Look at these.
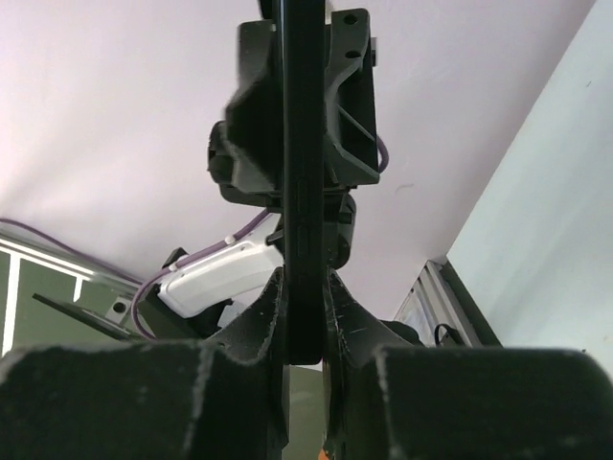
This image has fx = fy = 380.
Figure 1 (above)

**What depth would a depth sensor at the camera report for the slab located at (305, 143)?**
I'd estimate 10.9 cm.

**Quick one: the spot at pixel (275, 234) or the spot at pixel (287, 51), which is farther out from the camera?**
The spot at pixel (275, 234) lies farther out.

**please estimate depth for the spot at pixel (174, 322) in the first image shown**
Its depth is about 43.6 cm.

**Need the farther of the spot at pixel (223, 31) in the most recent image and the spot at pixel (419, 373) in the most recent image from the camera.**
The spot at pixel (223, 31) in the most recent image is the more distant one.

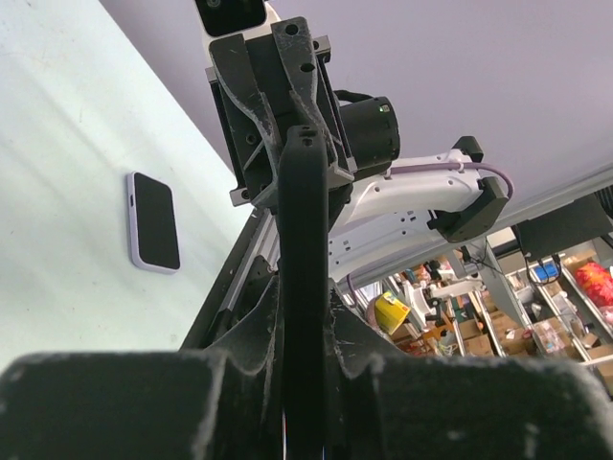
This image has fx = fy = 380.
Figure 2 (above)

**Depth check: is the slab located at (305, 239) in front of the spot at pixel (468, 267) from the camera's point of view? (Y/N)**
Y

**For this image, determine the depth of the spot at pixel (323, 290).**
Close to 9.5 cm.

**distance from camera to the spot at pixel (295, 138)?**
Estimated at 9.4 cm.

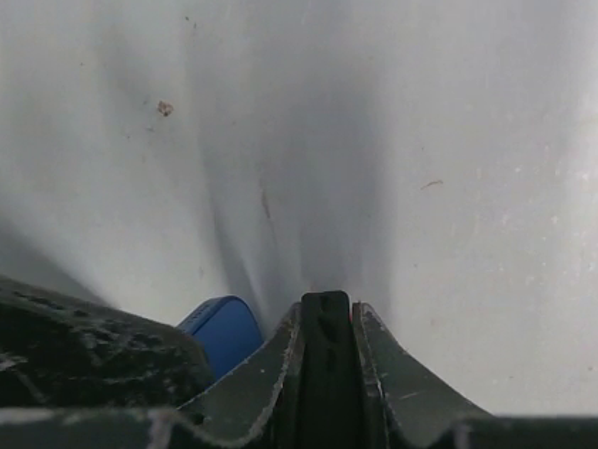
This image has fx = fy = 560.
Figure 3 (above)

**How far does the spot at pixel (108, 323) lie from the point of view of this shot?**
Around 9.6 cm.

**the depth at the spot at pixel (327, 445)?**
9.0 cm from the camera.

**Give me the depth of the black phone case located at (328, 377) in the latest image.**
Depth: 10.5 cm.

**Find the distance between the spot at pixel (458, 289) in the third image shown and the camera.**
I'd estimate 15.4 cm.

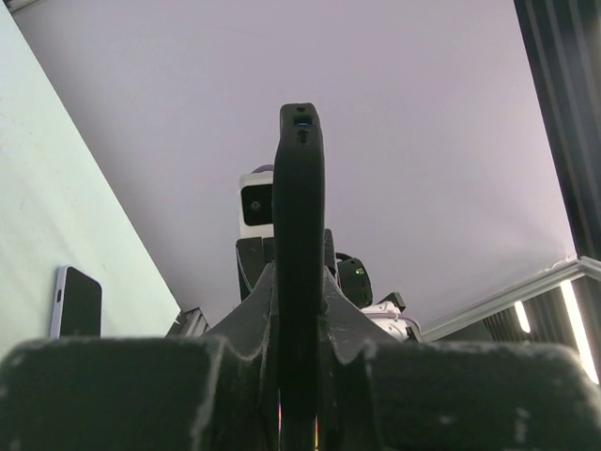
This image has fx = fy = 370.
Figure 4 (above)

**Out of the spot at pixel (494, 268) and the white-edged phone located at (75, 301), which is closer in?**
The white-edged phone located at (75, 301) is closer.

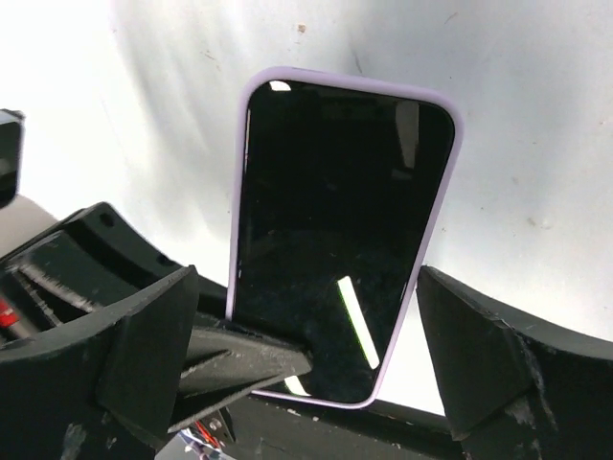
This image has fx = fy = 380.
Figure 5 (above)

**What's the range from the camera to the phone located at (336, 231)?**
The phone located at (336, 231) sits about 14.0 cm away.

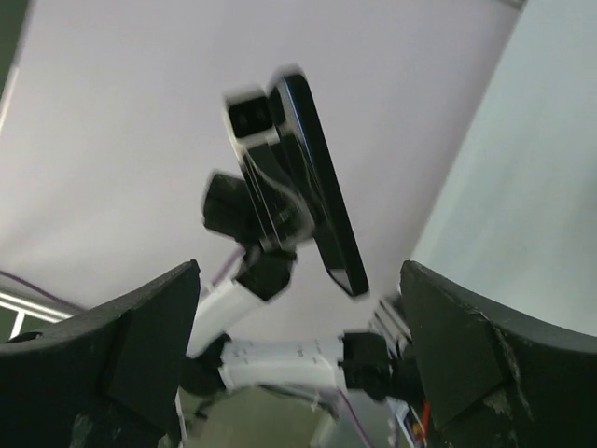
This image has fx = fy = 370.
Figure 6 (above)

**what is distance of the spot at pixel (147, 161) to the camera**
About 78.4 cm.

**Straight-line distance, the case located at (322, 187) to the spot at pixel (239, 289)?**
29.5 cm

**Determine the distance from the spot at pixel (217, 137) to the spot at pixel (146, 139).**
Estimated: 15.1 cm.

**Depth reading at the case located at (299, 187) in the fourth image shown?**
The camera is 8.9 cm from the case located at (299, 187) in the fourth image shown.

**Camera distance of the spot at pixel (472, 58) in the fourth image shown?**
Around 80.5 cm.

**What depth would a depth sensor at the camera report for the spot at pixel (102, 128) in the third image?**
Its depth is about 15.8 cm.

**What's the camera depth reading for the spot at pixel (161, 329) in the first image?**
Looks like 44.4 cm.

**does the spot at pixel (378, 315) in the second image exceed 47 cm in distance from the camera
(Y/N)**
Y

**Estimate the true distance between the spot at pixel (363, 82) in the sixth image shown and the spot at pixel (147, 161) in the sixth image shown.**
Straight line: 49.8 cm.

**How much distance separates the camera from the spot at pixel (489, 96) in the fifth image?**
I'd estimate 16.0 cm.

